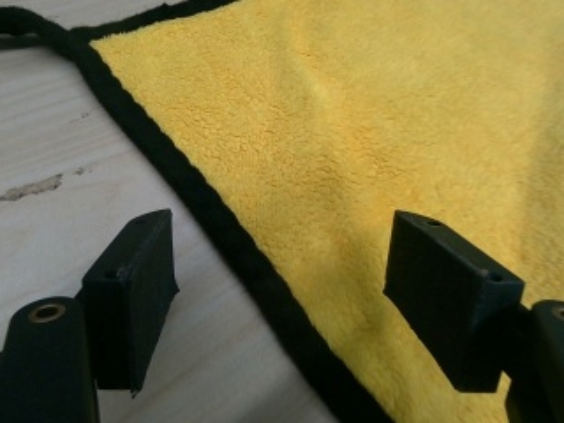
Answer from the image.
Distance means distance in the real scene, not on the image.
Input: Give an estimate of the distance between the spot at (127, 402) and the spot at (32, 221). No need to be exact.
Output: 6cm.
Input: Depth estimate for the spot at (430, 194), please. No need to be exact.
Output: 13cm.
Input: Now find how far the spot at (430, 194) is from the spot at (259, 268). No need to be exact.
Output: 6cm.
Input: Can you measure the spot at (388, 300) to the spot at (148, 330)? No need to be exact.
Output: 6cm.
